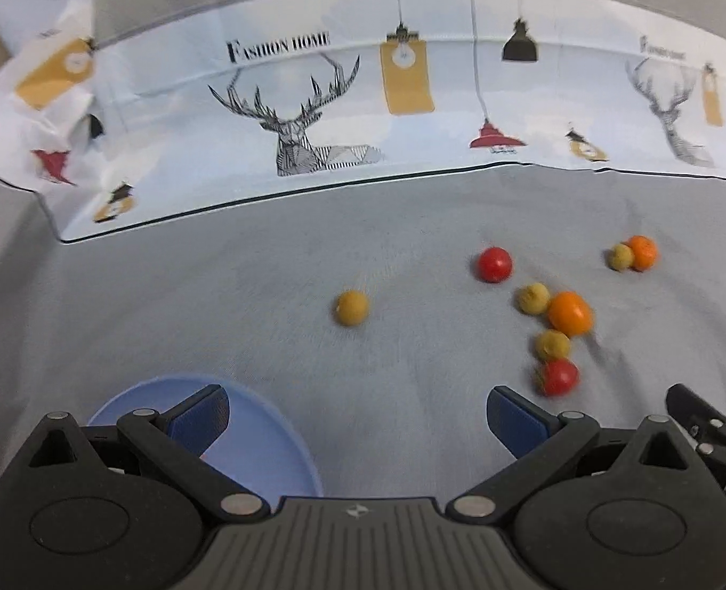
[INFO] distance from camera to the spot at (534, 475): 7 cm
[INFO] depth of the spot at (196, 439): 11 cm
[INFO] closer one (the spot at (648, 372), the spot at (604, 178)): The spot at (648, 372)
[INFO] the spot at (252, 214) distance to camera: 39 cm
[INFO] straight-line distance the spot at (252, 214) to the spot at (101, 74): 30 cm
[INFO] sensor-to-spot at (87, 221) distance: 39 cm
